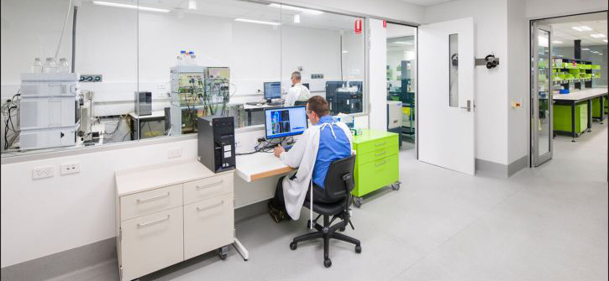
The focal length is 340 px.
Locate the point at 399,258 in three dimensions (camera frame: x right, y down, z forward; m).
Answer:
(0.73, 0.91, 2.62)

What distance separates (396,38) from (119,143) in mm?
5585

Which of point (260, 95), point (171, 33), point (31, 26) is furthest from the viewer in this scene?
point (260, 95)

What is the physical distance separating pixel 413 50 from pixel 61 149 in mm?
5043

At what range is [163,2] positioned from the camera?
470 cm

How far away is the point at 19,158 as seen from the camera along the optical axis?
2.27m

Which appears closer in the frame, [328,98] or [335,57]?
[328,98]

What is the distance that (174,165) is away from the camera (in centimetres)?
285

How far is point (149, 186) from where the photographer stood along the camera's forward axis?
2.25 metres

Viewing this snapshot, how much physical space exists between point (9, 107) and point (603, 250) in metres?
3.28

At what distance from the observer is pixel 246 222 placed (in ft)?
10.8

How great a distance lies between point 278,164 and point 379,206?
1.40 metres

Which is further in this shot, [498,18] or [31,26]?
[498,18]

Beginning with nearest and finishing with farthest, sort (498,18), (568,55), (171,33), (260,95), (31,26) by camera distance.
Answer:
(31,26)
(498,18)
(171,33)
(260,95)
(568,55)

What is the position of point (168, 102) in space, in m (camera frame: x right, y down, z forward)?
(-1.32, -0.37, 3.32)

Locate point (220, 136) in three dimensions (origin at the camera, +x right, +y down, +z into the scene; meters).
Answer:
(-0.63, -0.03, 2.57)

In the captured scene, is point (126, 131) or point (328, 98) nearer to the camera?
point (126, 131)

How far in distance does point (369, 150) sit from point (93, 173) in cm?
250

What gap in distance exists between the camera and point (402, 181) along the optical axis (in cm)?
447

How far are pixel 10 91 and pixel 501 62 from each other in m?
4.92

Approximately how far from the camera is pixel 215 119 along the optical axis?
2545mm

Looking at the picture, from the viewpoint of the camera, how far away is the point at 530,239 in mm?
2867

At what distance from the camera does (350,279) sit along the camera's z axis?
7.80 ft
